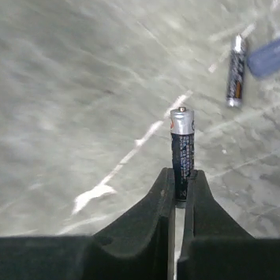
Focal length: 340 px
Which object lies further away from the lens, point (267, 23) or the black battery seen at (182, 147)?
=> It would be point (267, 23).
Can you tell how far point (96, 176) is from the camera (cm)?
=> 23.7 centimetres.
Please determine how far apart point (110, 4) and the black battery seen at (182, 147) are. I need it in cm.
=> My estimate is 12.7 centimetres.
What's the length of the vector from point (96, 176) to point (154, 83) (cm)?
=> roughly 7.3 centimetres
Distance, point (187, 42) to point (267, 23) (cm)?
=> roughly 5.1 centimetres
